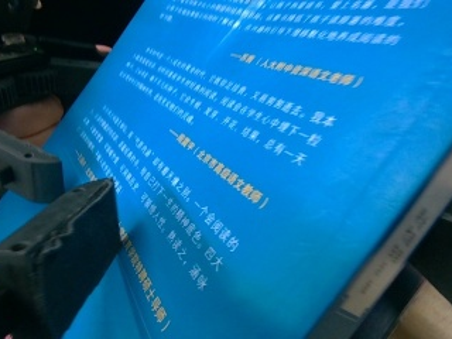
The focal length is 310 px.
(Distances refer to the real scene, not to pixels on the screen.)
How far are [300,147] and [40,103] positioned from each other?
0.180 meters

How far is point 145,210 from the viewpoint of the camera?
0.298 ft

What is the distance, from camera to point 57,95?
194 mm

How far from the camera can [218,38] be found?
0.373 feet

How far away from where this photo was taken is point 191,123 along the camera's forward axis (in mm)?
98

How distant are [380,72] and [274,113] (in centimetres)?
2.6

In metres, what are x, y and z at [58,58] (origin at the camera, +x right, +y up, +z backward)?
(-0.105, 0.070, -0.195)

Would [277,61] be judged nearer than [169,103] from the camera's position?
Yes

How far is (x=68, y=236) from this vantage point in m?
0.064

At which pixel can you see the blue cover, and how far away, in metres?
(274, 154), 0.073 metres

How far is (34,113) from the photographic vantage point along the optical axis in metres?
0.188

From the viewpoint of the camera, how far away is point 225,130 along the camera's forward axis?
88 mm

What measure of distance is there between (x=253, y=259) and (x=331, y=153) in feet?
0.091

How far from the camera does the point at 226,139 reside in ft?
0.281

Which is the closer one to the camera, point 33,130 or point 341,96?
point 341,96

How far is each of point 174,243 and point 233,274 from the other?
0.067 ft

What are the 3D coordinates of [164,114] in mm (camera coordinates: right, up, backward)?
(-22, 19, -109)
